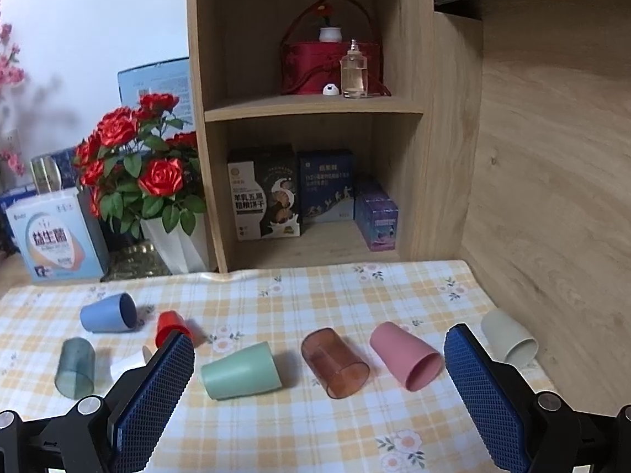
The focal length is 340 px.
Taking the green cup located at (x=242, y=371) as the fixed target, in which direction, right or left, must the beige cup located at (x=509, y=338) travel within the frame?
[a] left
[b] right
[a] left
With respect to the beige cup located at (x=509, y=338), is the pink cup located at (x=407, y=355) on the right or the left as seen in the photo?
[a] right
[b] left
[b] left
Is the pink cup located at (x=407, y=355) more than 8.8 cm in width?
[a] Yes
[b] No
[b] No
